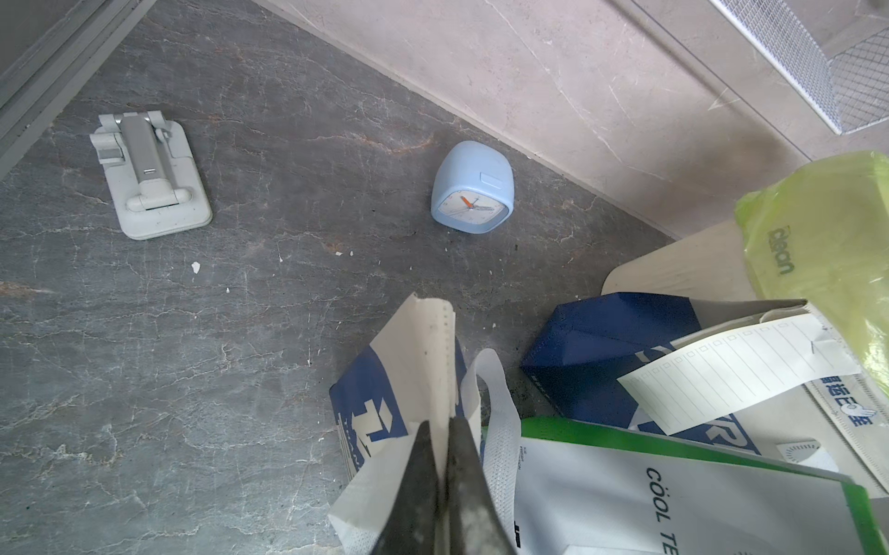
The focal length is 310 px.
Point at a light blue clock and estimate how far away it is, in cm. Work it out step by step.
Pixel: (473, 189)
Edges: (464, 231), (486, 146)
Span in pixels = √((486 − 464)² + (231 − 146)²) = 88 px
Real span ≈ 10.5 cm
Depth = focal length × real span ÷ span in pixels = 310 × 10.5 ÷ 88 = 37.0 cm
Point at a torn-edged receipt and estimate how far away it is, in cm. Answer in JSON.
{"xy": [748, 363], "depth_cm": 24.3}
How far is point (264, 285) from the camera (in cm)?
31.6
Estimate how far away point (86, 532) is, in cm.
22.4
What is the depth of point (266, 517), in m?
0.27
